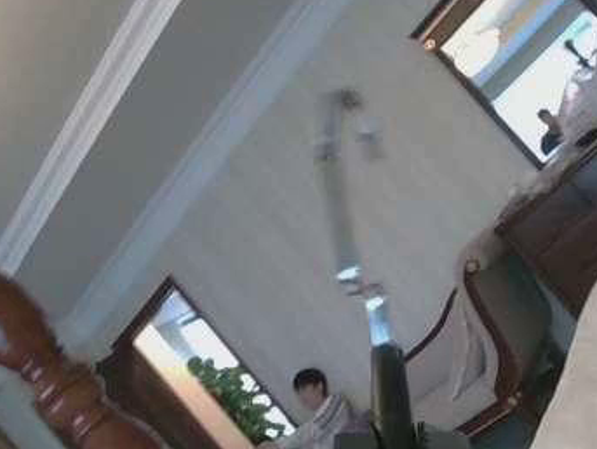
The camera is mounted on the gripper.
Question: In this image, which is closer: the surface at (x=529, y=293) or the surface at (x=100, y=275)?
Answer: the surface at (x=529, y=293)

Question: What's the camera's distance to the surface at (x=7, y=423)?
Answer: 15.4 ft

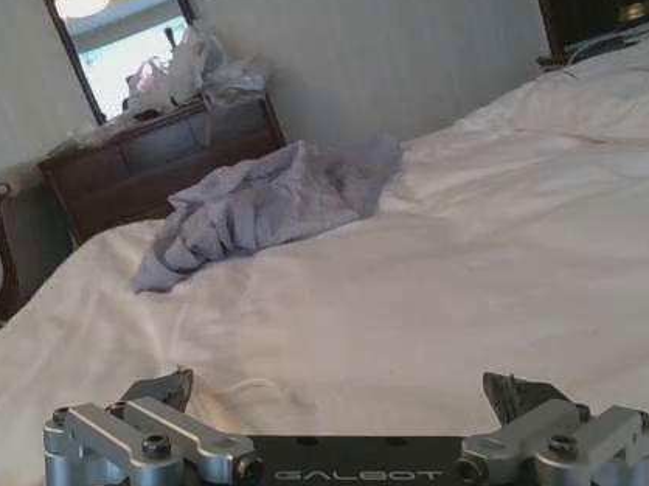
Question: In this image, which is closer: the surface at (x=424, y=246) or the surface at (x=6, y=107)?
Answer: the surface at (x=424, y=246)

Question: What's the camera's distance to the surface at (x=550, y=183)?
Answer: 2.4 ft

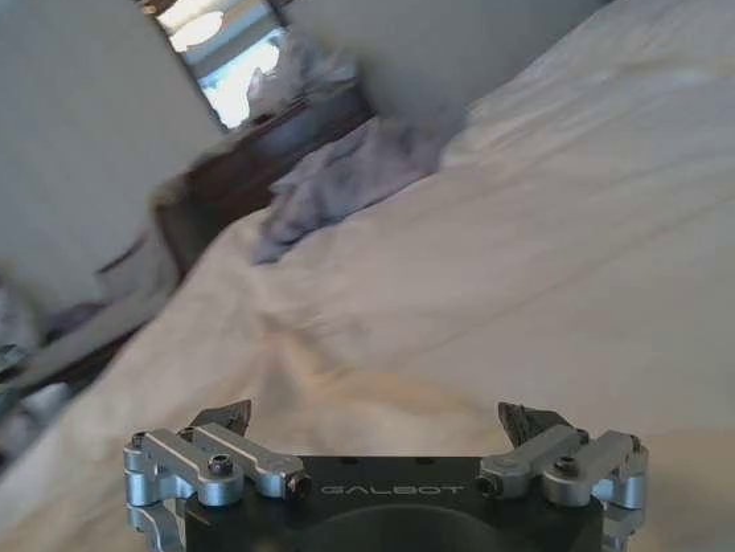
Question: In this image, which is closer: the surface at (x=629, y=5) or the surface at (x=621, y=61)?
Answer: the surface at (x=621, y=61)

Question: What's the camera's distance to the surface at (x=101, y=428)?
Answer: 2.1 ft

